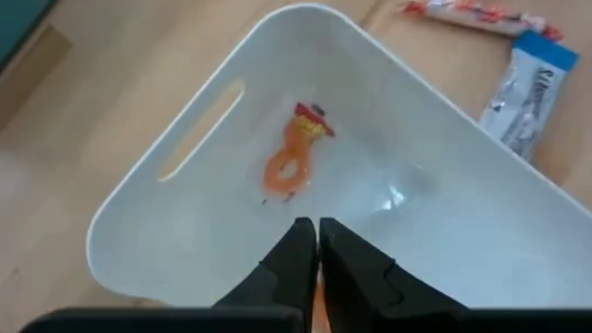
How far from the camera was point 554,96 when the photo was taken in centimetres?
19.9

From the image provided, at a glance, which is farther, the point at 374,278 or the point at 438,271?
the point at 438,271

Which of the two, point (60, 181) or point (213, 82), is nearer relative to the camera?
point (213, 82)

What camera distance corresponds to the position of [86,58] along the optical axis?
0.738 feet

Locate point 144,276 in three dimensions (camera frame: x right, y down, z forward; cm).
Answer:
(-6.8, 5.0, 15.9)

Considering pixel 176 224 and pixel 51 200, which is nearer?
pixel 176 224

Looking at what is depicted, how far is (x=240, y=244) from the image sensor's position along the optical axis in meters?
0.211

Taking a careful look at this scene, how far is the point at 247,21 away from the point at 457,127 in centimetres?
14.2

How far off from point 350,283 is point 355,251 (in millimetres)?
11

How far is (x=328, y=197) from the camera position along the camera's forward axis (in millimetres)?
210

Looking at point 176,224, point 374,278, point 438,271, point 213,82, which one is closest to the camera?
point 374,278

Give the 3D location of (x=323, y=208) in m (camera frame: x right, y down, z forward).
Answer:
(0.016, 0.024, 0.210)

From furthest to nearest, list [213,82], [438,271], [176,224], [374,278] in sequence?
[438,271], [176,224], [213,82], [374,278]

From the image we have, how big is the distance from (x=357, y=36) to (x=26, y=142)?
218 mm

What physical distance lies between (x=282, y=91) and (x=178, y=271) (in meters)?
0.115

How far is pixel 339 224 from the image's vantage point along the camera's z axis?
0.101m

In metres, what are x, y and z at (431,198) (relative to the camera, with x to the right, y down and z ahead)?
(0.077, 0.018, 0.206)

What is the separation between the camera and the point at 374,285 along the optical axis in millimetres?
65

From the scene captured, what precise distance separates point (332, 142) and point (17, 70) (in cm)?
20.9

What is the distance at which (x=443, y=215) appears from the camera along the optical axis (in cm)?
20.5

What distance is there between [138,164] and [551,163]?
0.706 ft

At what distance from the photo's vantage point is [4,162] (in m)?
0.224

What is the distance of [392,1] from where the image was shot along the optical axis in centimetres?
21.6
